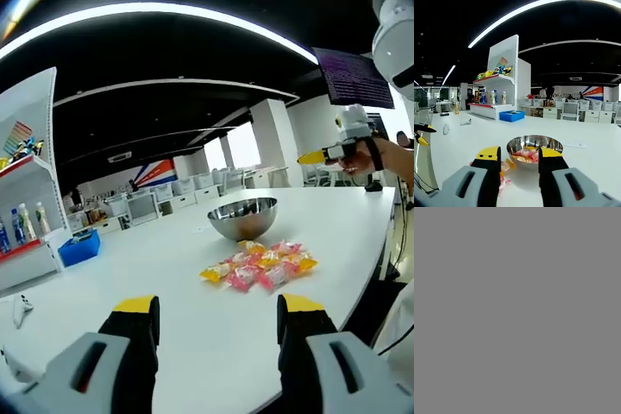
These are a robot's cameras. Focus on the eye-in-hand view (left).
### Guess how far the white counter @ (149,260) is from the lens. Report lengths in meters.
0.528 m

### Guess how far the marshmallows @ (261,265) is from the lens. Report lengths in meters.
0.310 m

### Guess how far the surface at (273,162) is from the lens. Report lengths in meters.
4.333 m

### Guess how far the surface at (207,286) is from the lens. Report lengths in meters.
0.325 m

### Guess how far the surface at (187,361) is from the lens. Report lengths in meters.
0.161 m

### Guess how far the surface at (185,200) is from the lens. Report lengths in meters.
2.680 m

